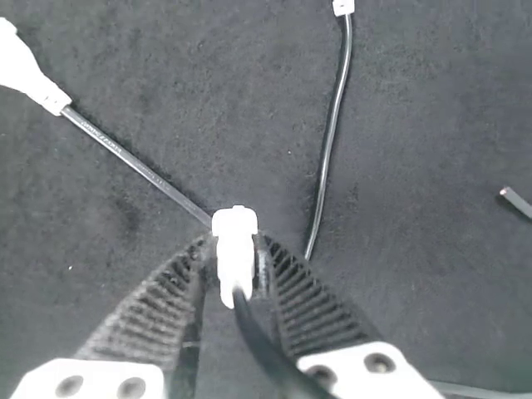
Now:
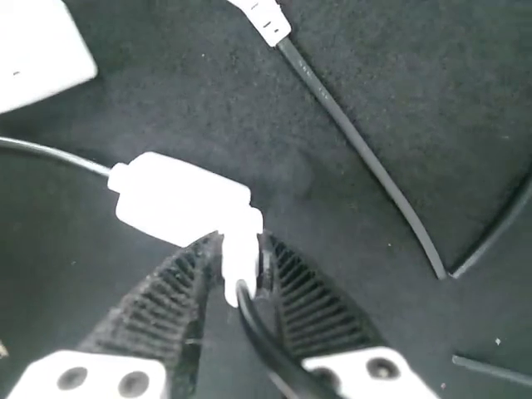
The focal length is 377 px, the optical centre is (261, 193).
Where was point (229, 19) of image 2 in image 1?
[18, 101]
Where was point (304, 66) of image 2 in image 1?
[90, 126]
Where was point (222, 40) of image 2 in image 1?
[16, 119]
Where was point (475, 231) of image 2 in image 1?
[293, 240]
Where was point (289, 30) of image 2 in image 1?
[70, 100]
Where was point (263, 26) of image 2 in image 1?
[44, 100]
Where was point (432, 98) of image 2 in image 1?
[210, 132]
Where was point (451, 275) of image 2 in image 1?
hidden
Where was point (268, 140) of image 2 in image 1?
[79, 196]
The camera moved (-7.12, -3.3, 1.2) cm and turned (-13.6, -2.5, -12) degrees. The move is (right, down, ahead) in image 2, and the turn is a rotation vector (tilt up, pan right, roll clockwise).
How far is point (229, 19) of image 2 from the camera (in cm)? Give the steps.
In image 1: (18, 101)
Lens distortion: small
Corrected for the turn = (18, 101) rotated by (13.6, 2.5, 12) degrees = (52, -50)
Disparity in x = 52 − 229 = -177 px
Pixels from centre = 52 − 261 = -209 px
Depth = (focal length × move right − pixels from centre × move ahead) ÷ disparity = (377 × (-7.12) − (-209) × 1.2) ÷ (-177) = (-2684.24 − (-250.8)) ÷ (-177) = -2433.44 ÷ (-177) = 13.7 cm
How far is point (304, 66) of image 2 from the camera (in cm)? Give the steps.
In image 1: (90, 126)
Lens distortion: small
Corrected for the turn = (90, 126) rotated by (13.6, 2.5, 12) degrees = (124, -6)
Disparity in x = 124 − 304 = -180 px
Pixels from centre = 124 − 261 = -137 px
Depth = (focal length × move right − pixels from centre × move ahead) ÷ disparity = (377 × (-7.12) − (-137) × 1.2) ÷ (-180) = (-2684.24 − (-164.4)) ÷ (-180) = -2519.84 ÷ (-180) = 14.0 cm
